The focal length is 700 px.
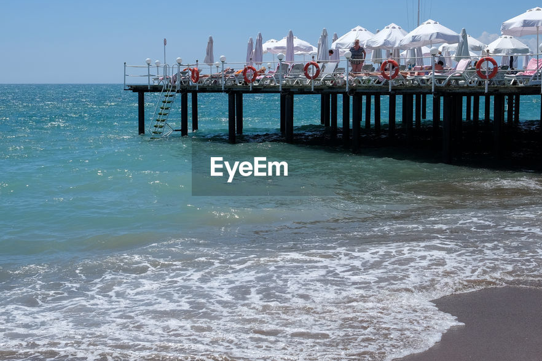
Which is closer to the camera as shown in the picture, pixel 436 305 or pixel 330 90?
pixel 436 305

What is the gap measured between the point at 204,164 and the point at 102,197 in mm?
5908

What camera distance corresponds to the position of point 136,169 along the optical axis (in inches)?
798

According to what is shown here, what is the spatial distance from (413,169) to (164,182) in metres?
6.92

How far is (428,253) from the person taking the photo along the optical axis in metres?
9.81

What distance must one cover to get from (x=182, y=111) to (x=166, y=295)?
2223 cm

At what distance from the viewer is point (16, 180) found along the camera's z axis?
61.5 ft

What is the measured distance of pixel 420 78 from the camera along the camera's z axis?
1994 centimetres

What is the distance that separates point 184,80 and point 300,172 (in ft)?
35.3

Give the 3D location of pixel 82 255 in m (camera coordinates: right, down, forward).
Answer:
(-2.83, 1.13, 10.71)

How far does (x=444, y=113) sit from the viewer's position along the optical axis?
20.4 metres

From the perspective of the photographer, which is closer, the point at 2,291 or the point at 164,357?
the point at 164,357

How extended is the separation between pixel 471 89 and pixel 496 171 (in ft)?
7.71

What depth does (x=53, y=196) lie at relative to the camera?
630 inches

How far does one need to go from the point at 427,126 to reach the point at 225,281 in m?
29.6

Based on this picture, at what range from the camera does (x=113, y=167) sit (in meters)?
20.9

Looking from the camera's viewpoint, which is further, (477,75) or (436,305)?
(477,75)

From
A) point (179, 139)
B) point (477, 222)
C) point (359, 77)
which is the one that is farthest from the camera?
point (179, 139)

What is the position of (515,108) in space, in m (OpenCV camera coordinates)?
(13.17, -3.85, 36.88)

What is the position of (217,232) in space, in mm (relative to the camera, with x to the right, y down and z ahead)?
(-900, 892, 11971)

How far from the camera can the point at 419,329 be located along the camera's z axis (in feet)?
22.5

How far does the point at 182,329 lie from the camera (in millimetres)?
7162

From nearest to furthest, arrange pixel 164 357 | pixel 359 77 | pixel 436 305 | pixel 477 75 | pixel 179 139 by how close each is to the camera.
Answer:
pixel 164 357 → pixel 436 305 → pixel 477 75 → pixel 359 77 → pixel 179 139
